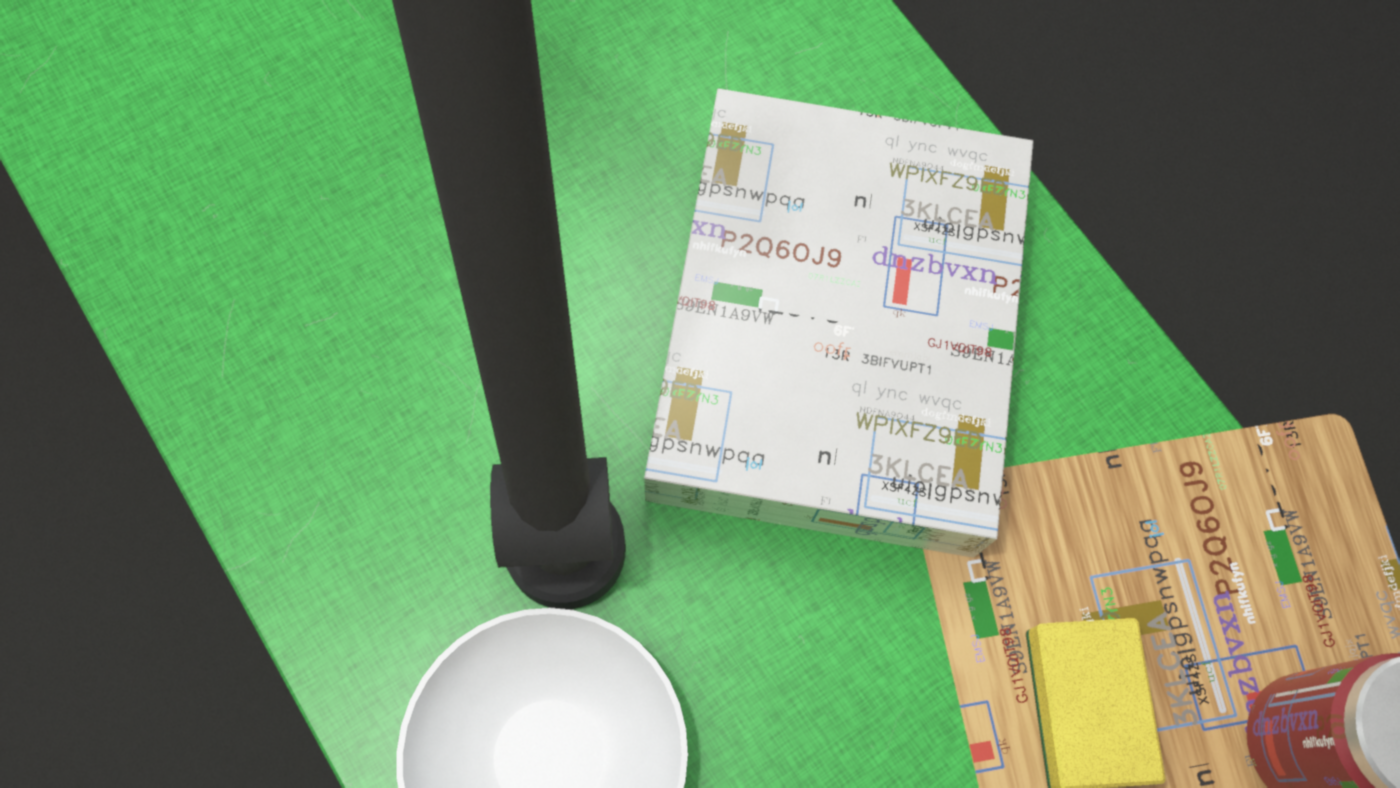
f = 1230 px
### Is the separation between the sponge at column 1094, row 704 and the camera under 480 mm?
Nope.

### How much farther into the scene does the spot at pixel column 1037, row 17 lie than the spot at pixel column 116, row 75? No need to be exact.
Just about 803 mm.

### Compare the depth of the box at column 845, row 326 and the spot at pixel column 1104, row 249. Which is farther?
The spot at pixel column 1104, row 249 lies farther out.

